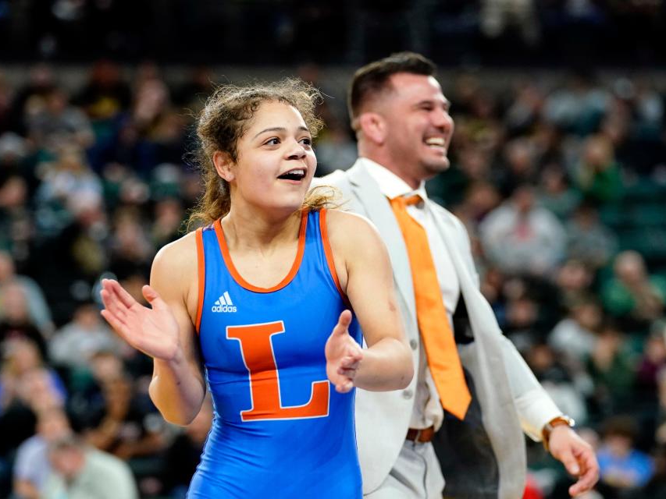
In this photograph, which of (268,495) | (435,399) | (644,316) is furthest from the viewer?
(644,316)

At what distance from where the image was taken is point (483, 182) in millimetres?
13368

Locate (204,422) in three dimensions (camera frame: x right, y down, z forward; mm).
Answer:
(-959, 1295, 8509)

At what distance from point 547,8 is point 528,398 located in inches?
546

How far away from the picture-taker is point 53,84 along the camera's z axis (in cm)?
1384

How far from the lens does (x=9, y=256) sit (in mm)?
10965

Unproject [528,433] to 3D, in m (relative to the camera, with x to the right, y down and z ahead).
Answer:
(0.80, 0.76, 4.66)

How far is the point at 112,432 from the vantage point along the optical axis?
8914 millimetres

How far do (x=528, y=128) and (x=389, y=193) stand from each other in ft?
35.4

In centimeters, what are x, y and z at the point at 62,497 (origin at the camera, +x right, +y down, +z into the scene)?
(-188, 172, 790)

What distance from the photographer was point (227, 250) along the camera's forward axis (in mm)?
3423

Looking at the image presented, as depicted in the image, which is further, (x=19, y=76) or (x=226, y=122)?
(x=19, y=76)

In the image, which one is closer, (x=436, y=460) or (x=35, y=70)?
(x=436, y=460)

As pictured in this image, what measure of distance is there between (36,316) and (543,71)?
915cm

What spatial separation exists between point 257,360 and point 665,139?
536 inches

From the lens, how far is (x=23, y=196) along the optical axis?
1174 centimetres

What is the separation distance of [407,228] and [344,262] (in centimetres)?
113

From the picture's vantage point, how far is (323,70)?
15494mm

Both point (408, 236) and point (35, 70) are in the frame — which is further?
point (35, 70)

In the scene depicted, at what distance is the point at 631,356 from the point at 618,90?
6637 mm

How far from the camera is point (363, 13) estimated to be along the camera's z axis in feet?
52.2

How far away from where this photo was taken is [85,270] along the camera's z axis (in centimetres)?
1122

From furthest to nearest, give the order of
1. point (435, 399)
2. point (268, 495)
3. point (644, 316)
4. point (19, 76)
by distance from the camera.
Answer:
point (19, 76)
point (644, 316)
point (435, 399)
point (268, 495)
